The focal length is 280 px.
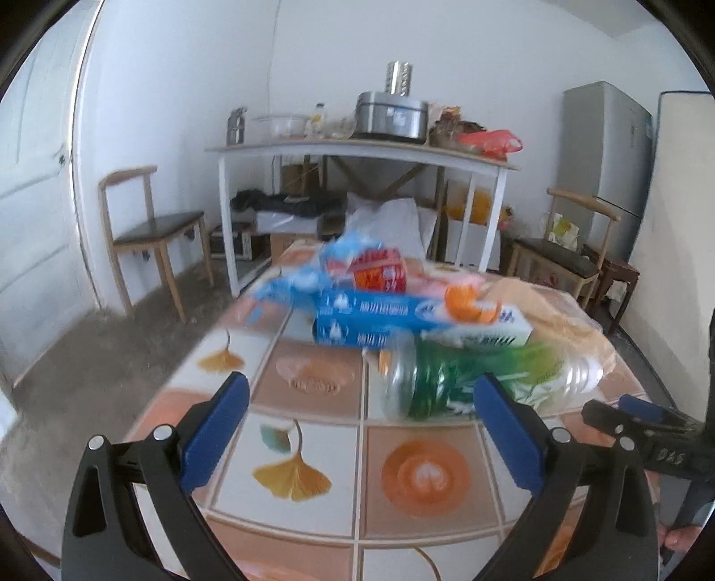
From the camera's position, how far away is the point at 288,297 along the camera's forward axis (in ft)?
0.864

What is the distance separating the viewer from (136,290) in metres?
1.141

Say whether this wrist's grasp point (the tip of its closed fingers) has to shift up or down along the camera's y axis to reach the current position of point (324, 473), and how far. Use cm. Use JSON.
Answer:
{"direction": "down", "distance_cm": 9.6}

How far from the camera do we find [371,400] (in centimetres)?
24.2

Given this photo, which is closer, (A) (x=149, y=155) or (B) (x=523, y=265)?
(A) (x=149, y=155)

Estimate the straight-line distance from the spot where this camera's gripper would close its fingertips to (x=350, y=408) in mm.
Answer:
118

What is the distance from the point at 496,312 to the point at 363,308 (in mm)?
124

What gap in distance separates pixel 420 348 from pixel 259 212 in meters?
1.173

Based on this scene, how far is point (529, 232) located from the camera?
188.0 cm

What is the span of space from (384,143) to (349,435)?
2.719 feet

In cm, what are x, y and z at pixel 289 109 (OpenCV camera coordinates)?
(-54.6, -154.6, 181.2)

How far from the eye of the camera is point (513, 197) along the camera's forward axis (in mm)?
1882

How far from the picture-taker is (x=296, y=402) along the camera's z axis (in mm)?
229

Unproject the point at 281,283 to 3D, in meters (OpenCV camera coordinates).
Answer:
(-0.074, -0.015, 0.266)

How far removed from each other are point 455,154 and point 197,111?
1.531 metres

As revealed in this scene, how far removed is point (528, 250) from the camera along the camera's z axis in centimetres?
107.4

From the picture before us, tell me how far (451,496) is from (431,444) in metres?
0.052

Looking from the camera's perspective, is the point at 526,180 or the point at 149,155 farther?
the point at 526,180

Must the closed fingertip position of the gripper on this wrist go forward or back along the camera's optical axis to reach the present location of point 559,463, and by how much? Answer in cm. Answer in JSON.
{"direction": "back", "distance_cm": 8.3}

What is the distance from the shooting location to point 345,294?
251mm

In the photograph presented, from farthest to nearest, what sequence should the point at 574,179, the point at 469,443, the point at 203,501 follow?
the point at 574,179
the point at 469,443
the point at 203,501

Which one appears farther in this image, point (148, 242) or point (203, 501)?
point (148, 242)

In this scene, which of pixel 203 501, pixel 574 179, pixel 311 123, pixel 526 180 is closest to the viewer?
pixel 203 501

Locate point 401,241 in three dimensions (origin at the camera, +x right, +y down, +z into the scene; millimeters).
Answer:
(240, -310, 1452)

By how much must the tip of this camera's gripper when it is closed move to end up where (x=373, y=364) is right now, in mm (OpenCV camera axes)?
(18, 34, 152)

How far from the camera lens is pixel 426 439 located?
20.6 cm
